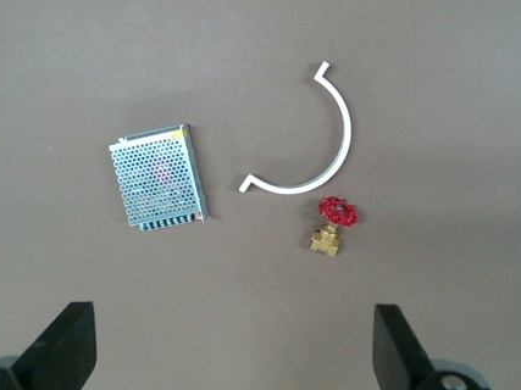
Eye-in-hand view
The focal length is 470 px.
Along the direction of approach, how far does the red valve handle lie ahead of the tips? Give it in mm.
Still 430 millimeters.
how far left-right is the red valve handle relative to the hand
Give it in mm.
Looks like 108 millimeters right.
